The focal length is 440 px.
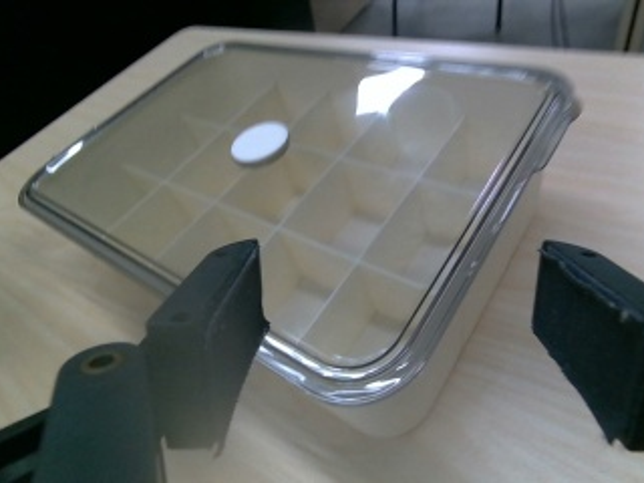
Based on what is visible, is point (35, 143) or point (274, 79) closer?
point (274, 79)

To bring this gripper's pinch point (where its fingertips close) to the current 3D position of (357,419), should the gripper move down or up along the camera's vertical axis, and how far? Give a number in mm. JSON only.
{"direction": "down", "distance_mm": 72}

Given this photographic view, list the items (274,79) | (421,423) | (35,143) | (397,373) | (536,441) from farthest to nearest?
(35,143)
(274,79)
(421,423)
(536,441)
(397,373)

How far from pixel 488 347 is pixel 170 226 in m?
0.23

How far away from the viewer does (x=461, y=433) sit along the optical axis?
0.657 ft

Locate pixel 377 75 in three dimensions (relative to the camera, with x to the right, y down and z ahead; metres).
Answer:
(0.038, -0.113, 0.294)

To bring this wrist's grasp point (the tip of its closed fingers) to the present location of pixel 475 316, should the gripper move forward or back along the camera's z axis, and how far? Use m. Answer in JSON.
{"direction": "forward", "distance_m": 0.110}

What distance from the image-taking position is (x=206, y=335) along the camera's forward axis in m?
0.07

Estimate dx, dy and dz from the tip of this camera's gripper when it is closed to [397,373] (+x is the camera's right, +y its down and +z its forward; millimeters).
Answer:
(6, 37, 30)

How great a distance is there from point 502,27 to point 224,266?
1.81 metres

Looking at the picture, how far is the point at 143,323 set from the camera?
30.5cm

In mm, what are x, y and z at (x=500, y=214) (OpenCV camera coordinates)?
(72, -11, 171)

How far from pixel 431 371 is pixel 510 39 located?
5.409ft

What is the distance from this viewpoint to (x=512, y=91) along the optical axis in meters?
0.24

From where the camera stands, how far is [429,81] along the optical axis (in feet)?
0.89

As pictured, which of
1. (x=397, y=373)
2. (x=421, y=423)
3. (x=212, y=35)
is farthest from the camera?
(x=212, y=35)

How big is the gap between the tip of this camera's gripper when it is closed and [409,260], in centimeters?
16.0

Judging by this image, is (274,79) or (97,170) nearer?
(97,170)

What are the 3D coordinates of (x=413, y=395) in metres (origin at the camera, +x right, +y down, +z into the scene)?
(0.038, 0.064, 0.180)

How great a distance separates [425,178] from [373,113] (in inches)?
3.43

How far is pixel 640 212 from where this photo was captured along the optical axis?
0.24 m

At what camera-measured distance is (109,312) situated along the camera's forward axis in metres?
0.32

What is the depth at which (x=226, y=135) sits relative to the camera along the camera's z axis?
0.34m

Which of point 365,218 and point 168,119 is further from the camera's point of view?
point 168,119

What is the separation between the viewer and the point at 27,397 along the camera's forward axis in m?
0.29

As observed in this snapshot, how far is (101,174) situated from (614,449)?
35.4 cm

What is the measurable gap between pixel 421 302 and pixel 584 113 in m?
0.26
